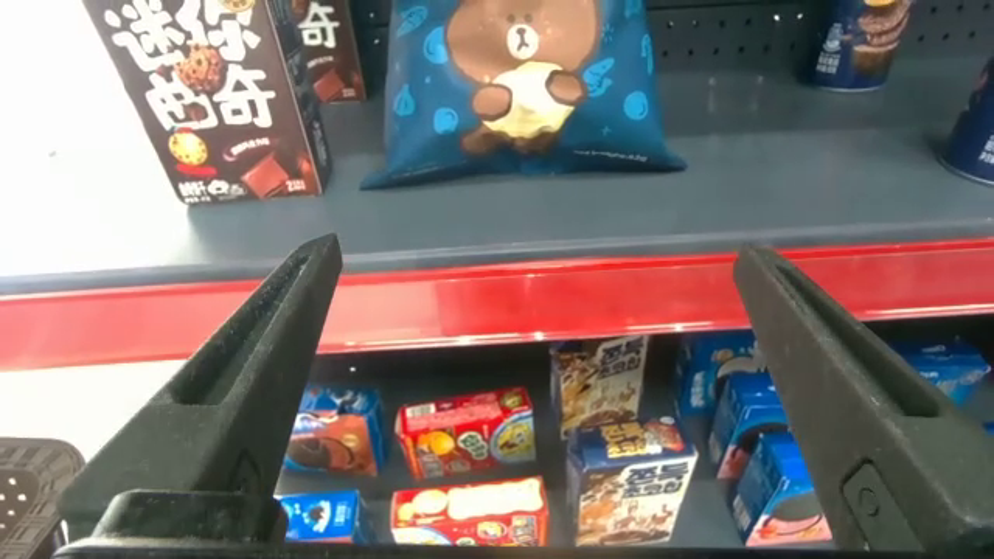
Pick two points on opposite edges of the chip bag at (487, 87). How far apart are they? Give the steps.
Real size ≈ 16.0 cm
Edges: (385, 94), (653, 78)
Size in pixels = √((653 - 385)² + (94 - 78)²) = 268 px
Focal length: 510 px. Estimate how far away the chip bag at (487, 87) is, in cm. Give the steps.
Depth = focal length × real size / size in pixels = 510 × 16.0 / 268 = 30.4 cm
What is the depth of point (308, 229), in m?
0.294
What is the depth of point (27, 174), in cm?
36.9
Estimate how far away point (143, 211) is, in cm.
32.1
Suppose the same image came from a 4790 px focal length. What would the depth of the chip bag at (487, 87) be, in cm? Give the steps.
Depth = focal length × real size / size in pixels = 4790 × 16.0 / 268 = 286.0 cm
